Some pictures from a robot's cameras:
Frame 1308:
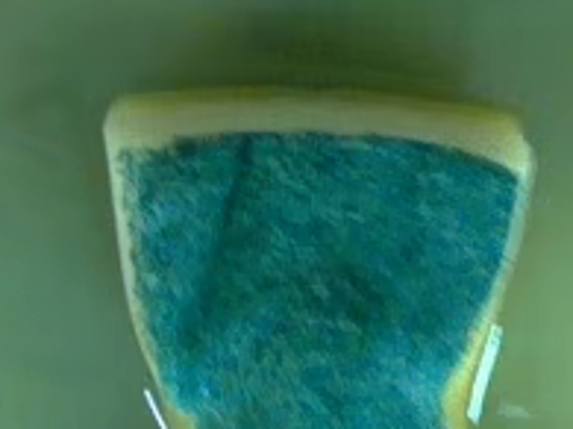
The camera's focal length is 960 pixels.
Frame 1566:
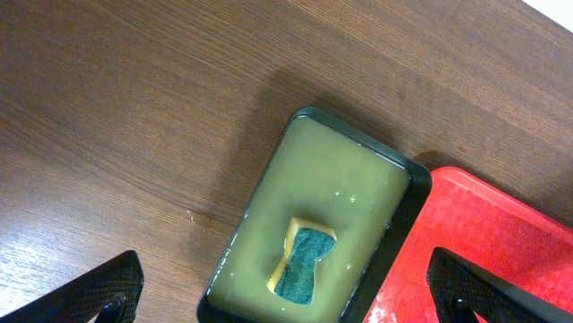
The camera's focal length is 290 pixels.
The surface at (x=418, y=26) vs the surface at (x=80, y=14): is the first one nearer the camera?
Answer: nope
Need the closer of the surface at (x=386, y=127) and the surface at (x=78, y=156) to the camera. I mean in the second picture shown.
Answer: the surface at (x=78, y=156)
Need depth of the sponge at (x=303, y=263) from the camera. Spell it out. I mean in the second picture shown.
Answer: thirty-four centimetres
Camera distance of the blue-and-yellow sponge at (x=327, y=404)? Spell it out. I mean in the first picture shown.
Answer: eleven centimetres
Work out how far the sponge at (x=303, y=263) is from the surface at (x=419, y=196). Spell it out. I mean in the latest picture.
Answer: sixteen centimetres
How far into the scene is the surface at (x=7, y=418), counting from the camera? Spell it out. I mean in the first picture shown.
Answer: fifteen centimetres
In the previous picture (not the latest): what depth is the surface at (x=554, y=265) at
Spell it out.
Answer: fourteen centimetres
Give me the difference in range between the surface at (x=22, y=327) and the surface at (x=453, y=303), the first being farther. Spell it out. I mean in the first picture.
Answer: four centimetres
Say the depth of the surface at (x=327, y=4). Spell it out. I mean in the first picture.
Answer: fourteen centimetres
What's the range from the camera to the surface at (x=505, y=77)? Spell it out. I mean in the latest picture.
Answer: thirty-eight centimetres
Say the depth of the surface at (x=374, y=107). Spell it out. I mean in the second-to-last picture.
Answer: fourteen centimetres
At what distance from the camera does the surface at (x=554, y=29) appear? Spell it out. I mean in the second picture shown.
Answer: thirty-nine centimetres
